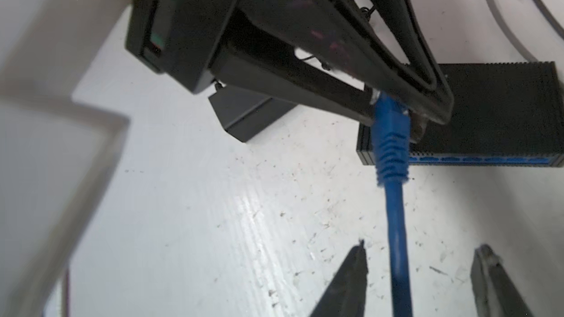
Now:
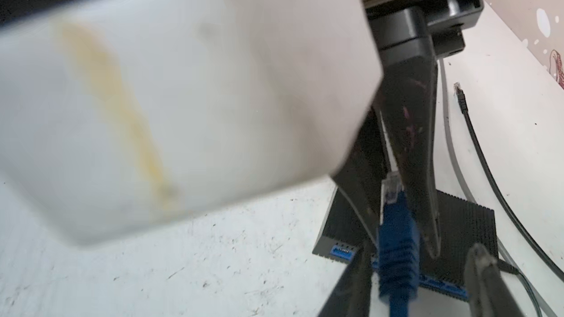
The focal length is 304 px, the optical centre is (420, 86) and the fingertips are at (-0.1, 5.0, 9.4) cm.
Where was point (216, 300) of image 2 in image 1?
[293, 223]
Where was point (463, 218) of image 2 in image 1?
[513, 84]
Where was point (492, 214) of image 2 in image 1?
[553, 66]
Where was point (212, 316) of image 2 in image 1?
[295, 235]
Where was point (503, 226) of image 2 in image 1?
out of view
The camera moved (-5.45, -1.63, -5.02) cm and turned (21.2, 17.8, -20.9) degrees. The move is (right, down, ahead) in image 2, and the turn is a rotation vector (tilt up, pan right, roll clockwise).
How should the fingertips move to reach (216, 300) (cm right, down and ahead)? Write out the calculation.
In image 1: (293, 223)
Lens distortion: small
Corrected for the turn = (293, 223) rotated by (-21.2, -17.8, 20.9) degrees = (-7, 344)
Parallax in x = -7 - 216 = -223 px
Pixels from centre = -7 - 420 = -427 px
Depth = (focal length * move right - pixels from centre * move ahead) / parallax = (304 * (-5.45) - (-427) * (-5.02)) / (-223) = (-1656.8 - 2143.54) / (-223) = -3800.34 / (-223) = 17.0 cm
Right of the camera: about -11.5 cm
Down from the camera: about 11.3 cm
From the fingertips = (right, down, depth) - fingertips = (-11.5, 11.3, 17.0) - (-0.1, 5.0, 9.4) = (-11.4, 6.3, 7.6) cm
Is that point where the fingertips would close? no
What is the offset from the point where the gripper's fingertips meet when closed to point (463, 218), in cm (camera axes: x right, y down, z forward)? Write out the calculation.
In image 1: (513, 84)
Lens distortion: small
Corrected for the turn = (513, 84) rotated by (-21.2, -17.8, 20.9) degrees = (393, 216)
Parallax in x = 393 - 463 = -70 px
Pixels from centre = 393 - 420 = -27 px
Depth = (focal length * move right - pixels from centre * move ahead) / parallax = (304 * (-5.45) - (-27) * (-5.02)) / (-70) = (-1656.8 - 135.54) / (-70) = -1792.34 / (-70) = 25.6 cm
Right of the camera: about 3.7 cm
Down from the camera: about 10.5 cm
From the fingertips = (right, down, depth) - fingertips = (3.7, 10.5, 25.6) - (-0.1, 5.0, 9.4) = (3.8, 5.5, 16.2) cm
Is that point where the fingertips would close? no
